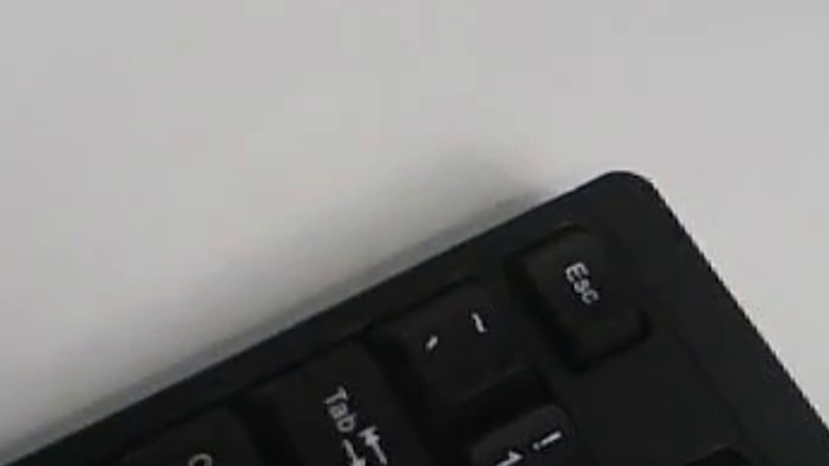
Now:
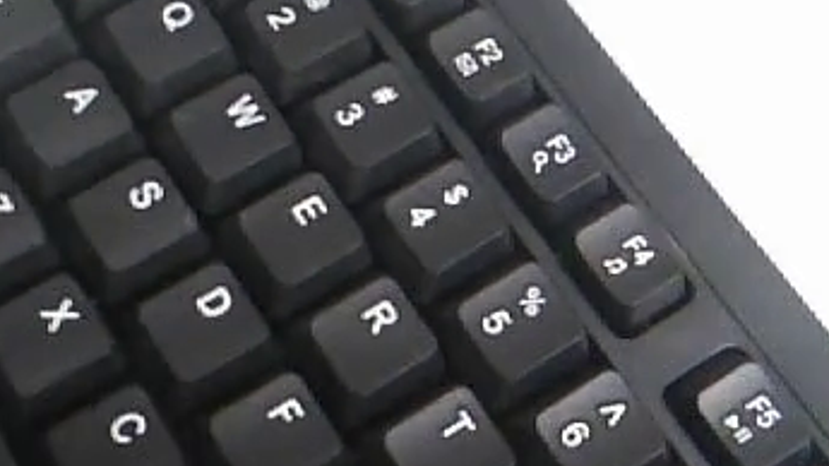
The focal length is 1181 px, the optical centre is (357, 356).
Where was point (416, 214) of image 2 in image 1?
out of view
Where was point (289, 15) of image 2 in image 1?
out of view
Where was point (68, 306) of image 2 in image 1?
out of view
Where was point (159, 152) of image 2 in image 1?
out of view
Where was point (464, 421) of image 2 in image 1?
out of view
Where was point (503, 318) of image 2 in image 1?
out of view
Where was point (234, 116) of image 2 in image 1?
out of view
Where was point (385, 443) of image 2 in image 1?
out of view
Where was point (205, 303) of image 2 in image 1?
out of view
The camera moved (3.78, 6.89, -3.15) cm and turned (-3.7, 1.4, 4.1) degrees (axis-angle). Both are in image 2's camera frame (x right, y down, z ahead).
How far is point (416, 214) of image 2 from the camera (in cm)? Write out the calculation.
Match in image 1: out of view, so can't triangulate
Depth ≈ 16.9 cm
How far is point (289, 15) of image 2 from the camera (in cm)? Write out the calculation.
Match in image 1: out of view, so can't triangulate
Depth ≈ 17.8 cm
